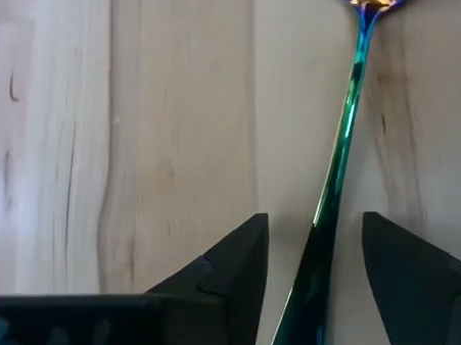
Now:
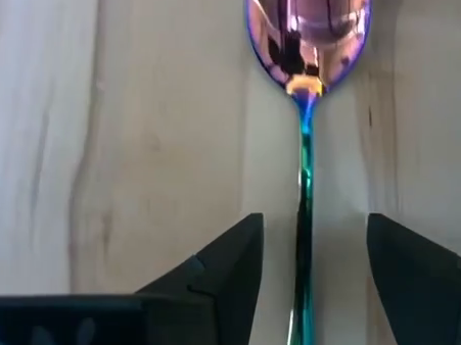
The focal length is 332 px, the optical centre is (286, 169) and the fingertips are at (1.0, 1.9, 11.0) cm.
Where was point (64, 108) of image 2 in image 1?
[87, 145]
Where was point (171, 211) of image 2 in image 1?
[190, 234]
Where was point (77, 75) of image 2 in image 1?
[96, 112]
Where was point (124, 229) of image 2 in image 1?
[147, 255]
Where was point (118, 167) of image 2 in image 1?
[137, 196]
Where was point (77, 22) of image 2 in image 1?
[93, 63]
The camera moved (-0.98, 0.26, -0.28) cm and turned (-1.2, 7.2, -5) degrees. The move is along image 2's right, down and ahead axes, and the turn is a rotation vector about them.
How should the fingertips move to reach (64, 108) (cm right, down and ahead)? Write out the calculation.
Match in image 1: (87, 145)
Lens distortion: small
With the camera's turn undone = (87, 145) rotated by (1.2, -7.2, 5) degrees = (28, 115)
Disparity in x = 28 − 64 = -36 px
Pixels from centre = 28 − 286 = -258 px
Depth = (focal length × move right − pixels from centre × move ahead) / disparity = (332 × (-0.98) − (-258) × (-0.28)) / (-36) = (-325.36 − 72.24) / (-36) = -397.6 / (-36) = 11.0 cm
Right of the camera = (x − centre x) × depth / focal length = (64 − 286) × 11.0 / 332 = -7.4 cm
Down from the camera = (y − centre y) × depth / focal length = (108 − 169) × 11.0 / 332 = -2.0 cm
Offset = (right, down, depth) − fingertips = (-7.4, -2.0, 11.0) − (1.0, 1.9, 11.0) = (-8.4, -3.9, 0.0) cm
Between the fingers? no
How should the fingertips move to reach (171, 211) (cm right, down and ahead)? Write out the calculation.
Match in image 1: (190, 234)
Lens distortion: small
With the camera's turn undone = (190, 234) rotated by (1.2, -7.2, 5) degrees = (138, 219)
Disparity in x = 138 − 171 = -33 px
Pixels from centre = 138 − 286 = -148 px
Depth = (focal length × move right − pixels from centre × move ahead) / disparity = (332 × (-0.98) − (-148) × (-0.28)) / (-33) = (-325.36 − 41.44) / (-33) = -366.8 / (-33) = 11.1 cm
Right of the camera = (x − centre x) × depth / focal length = (171 − 286) × 11.1 / 332 = -3.8 cm
Down from the camera = (y − centre y) × depth / focal length = (211 − 169) × 11.1 / 332 = 1.4 cm
Offset = (right, down, depth) − fingertips = (-3.8, 1.4, 11.1) − (1.0, 1.9, 11.0) = (-4.8, -0.5, 0.1) cm
Between the fingers? maybe
